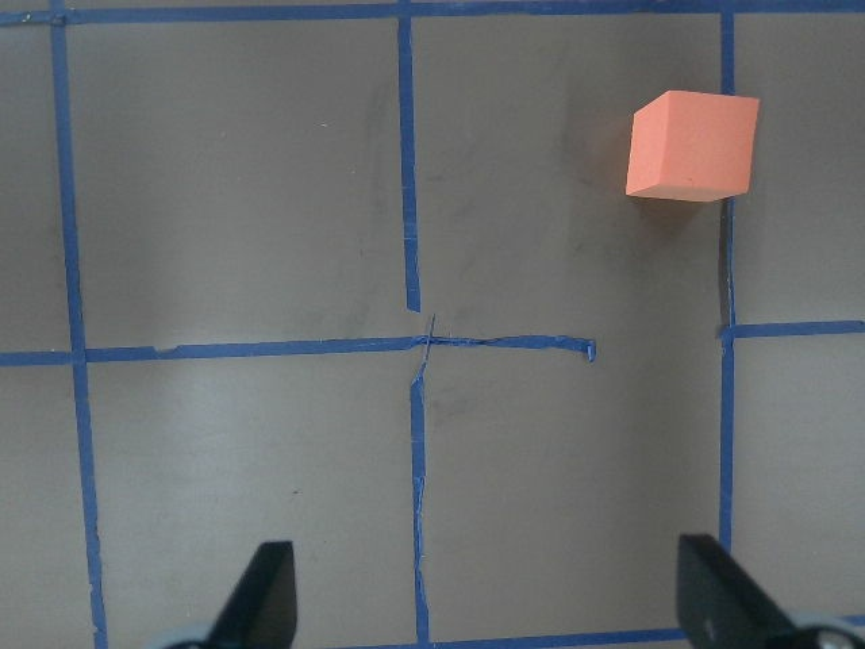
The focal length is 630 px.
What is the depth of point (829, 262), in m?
0.466
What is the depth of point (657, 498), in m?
0.476
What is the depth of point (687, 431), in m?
0.473
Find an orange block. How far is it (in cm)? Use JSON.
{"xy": [692, 138], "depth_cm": 39.5}
